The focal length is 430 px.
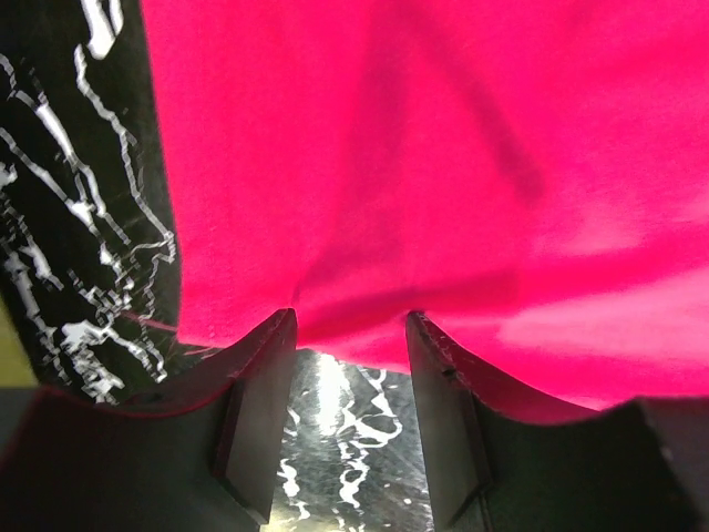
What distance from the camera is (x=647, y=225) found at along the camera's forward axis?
0.118m

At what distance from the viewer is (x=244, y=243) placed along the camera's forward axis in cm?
15.0

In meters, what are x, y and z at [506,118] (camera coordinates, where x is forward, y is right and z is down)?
(0.113, 0.040, -0.040)

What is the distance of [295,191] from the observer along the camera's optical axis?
0.451 feet

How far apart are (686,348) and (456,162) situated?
9.5 centimetres

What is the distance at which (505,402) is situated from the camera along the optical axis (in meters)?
0.076

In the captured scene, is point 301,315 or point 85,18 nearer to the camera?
point 85,18

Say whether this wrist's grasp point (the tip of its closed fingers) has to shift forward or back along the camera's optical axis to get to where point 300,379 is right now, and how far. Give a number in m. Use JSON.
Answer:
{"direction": "forward", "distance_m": 0.036}

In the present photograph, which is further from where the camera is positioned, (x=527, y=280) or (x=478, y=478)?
(x=527, y=280)

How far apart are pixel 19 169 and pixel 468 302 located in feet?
0.554

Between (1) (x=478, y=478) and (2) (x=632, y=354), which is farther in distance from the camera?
(2) (x=632, y=354)

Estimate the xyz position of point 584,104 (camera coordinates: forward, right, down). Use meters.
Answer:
(0.107, 0.057, -0.041)

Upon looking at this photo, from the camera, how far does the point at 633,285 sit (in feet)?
0.414

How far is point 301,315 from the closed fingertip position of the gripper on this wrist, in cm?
2.2

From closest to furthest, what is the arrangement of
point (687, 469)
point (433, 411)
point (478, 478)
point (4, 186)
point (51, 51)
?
point (687, 469) → point (478, 478) → point (433, 411) → point (51, 51) → point (4, 186)

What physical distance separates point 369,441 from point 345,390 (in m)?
0.034

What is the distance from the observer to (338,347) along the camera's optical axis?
16.5cm

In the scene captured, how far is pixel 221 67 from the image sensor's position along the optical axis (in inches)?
4.74

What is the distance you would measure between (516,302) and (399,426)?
0.272ft

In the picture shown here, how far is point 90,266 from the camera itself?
177mm

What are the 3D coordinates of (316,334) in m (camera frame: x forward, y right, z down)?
(0.162, -0.015, 0.024)

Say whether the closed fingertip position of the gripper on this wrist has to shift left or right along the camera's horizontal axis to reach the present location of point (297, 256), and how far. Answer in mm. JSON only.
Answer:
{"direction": "left", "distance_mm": 18}

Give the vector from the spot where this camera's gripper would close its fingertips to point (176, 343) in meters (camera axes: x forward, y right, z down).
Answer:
(0.042, -0.078, 0.013)

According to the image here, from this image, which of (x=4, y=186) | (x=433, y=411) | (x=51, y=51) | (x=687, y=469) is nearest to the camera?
(x=687, y=469)

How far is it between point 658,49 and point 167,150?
0.448ft

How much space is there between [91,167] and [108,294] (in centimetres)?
5.9

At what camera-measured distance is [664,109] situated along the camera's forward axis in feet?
0.339
